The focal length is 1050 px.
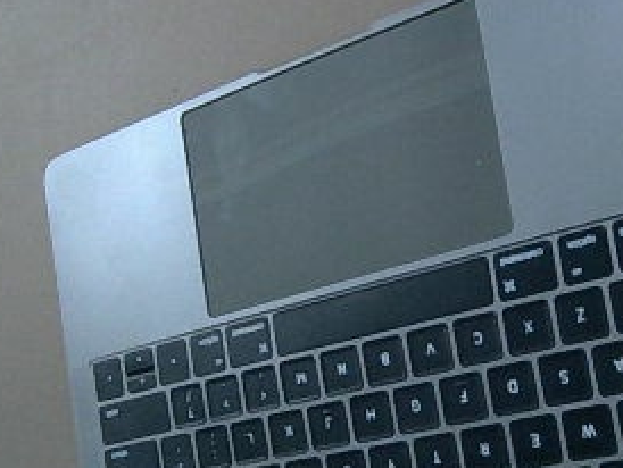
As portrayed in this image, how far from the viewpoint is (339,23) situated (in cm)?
40.9

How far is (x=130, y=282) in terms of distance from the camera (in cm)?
45.0

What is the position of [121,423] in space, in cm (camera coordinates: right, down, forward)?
(-7.9, 8.0, 44.6)

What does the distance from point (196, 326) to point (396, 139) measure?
114 mm

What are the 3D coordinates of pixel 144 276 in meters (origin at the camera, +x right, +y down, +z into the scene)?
(-0.068, 0.018, 0.446)

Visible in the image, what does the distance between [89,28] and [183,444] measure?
19.1cm

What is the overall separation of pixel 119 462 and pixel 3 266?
0.12 metres

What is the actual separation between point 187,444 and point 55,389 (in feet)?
0.29

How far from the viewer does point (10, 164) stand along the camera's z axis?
0.51 metres

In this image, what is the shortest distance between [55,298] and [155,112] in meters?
0.10

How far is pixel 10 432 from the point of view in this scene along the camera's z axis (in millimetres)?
499

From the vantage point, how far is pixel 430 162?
0.37 metres

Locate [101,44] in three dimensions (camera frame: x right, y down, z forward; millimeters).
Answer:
(-90, -82, 485)

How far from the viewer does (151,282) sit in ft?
1.46

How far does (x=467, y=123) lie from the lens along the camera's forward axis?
362 millimetres

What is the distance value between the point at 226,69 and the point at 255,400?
135 mm

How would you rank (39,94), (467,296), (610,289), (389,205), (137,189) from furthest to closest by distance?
1. (39,94)
2. (137,189)
3. (389,205)
4. (467,296)
5. (610,289)

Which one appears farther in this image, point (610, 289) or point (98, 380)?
point (98, 380)

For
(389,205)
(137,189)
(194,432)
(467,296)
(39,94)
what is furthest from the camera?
(39,94)

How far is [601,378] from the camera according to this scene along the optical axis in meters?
0.32

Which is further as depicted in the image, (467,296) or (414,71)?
(414,71)

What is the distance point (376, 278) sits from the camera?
14.85 inches

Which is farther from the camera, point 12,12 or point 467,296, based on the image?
point 12,12
